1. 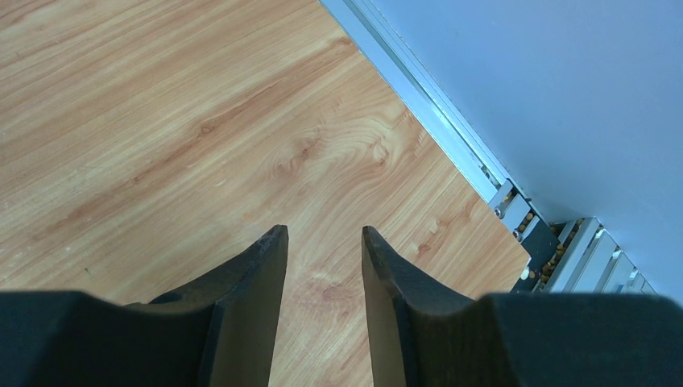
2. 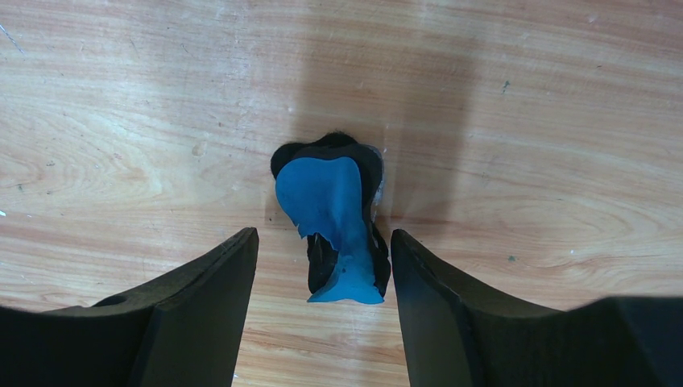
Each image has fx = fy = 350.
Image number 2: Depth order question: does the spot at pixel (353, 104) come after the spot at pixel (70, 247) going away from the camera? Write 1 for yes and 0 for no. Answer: 0
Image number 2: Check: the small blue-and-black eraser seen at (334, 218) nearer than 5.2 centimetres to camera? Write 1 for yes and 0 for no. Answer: 0
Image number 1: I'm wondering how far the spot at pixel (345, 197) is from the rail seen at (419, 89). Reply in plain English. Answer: 14.7 centimetres
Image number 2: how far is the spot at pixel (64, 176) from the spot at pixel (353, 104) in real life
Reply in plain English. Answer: It comes to 13.5 centimetres.
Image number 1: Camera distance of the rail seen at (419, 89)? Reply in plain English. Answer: Somewhere near 33.7 centimetres.
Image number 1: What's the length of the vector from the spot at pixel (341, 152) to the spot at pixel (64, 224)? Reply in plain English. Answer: ~18.3 centimetres
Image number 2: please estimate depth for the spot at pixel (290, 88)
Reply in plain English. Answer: It's roughly 12.6 centimetres from the lens.
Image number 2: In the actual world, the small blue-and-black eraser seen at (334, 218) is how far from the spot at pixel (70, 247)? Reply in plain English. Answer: Roughly 15.2 centimetres.
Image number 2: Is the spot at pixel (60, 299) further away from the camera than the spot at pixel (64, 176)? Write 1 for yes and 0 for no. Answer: 1
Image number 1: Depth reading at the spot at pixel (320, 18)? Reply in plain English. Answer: Estimated at 29.3 centimetres.
